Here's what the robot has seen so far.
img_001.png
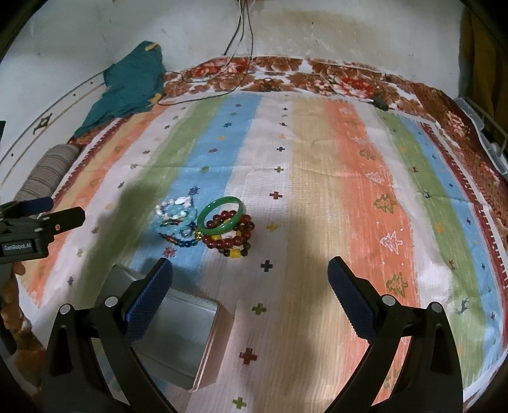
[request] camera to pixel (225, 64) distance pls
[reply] Maybe 0.763 metres.
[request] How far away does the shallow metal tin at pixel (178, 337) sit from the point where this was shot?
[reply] The camera is 0.129 metres from the shallow metal tin at pixel (178, 337).
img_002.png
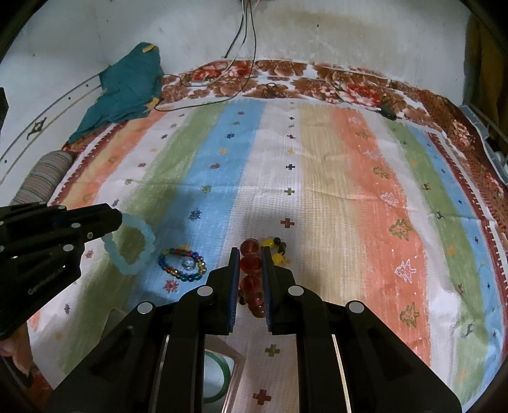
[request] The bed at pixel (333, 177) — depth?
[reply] 0.326 metres.
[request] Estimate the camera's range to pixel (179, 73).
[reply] Looks like 0.774 metres.
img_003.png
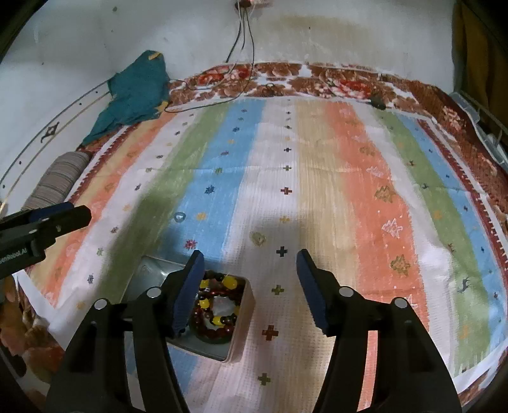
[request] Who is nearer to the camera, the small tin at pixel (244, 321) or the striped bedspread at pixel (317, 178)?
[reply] The small tin is in front.
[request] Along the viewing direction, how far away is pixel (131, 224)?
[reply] Looks like 0.327 metres.
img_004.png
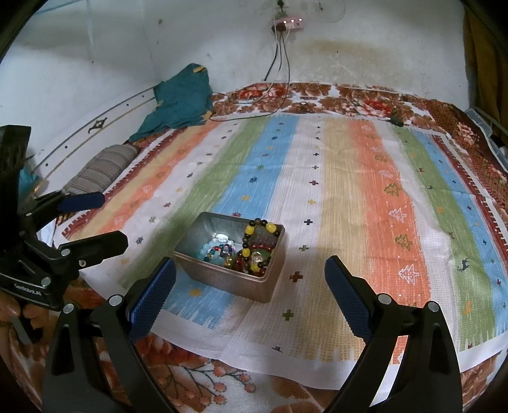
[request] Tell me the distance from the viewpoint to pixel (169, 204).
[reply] The camera is 0.449 metres from pixel (169, 204).
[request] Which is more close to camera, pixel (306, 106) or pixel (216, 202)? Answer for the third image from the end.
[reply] Pixel (216, 202), it seems.
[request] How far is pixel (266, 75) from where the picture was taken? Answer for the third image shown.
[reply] I'd estimate 0.758 metres.
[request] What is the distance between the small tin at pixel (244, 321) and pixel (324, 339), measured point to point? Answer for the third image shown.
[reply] Approximately 0.098 metres.
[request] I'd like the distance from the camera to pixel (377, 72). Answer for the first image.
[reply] The depth is 0.625 metres.
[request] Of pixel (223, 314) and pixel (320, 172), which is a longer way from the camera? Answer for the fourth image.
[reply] I think pixel (320, 172).
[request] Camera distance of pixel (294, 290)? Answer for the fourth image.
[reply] It's about 0.249 metres away.
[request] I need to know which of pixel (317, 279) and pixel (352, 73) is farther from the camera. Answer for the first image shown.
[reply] Pixel (352, 73).
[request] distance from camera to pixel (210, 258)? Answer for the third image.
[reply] Somewhere near 0.277 metres.
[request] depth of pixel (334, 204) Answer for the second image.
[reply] Somewhere near 0.288 metres.
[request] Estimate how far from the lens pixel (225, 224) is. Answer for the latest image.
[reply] 0.318 metres.
